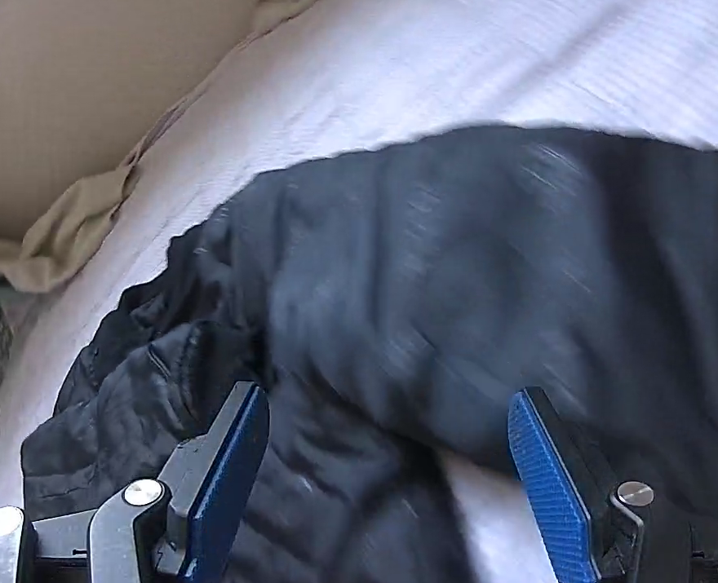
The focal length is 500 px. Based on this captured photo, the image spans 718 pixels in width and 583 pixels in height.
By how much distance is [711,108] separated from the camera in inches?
7.74

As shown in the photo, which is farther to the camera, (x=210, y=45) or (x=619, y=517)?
(x=210, y=45)

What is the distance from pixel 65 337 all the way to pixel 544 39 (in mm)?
794

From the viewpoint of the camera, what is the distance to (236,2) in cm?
81.1

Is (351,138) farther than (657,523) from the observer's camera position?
Yes

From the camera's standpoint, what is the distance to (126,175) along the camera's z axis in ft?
2.827

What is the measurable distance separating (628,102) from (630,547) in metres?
0.249

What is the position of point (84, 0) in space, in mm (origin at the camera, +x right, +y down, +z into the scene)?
(-519, -530, 718)

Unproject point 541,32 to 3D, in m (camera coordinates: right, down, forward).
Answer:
(0.130, -0.186, 0.311)

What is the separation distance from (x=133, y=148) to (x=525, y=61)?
2.877ft

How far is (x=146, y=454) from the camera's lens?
33.3 cm

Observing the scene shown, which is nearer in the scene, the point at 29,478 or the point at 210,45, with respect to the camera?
the point at 29,478

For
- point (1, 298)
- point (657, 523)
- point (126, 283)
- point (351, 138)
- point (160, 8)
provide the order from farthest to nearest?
point (1, 298), point (160, 8), point (126, 283), point (351, 138), point (657, 523)

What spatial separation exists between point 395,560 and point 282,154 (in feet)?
1.311

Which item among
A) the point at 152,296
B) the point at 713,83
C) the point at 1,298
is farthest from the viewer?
the point at 1,298

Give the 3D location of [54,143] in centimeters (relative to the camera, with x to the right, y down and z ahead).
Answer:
(-64.2, -30.1, 88.2)

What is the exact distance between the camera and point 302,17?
69.5cm

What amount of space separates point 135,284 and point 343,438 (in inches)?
18.70

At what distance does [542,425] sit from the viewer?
9.2cm

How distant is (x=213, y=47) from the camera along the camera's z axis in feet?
2.818

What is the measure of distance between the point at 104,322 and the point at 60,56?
0.616m

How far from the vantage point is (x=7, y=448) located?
76.1 cm

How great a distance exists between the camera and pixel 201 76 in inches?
35.04
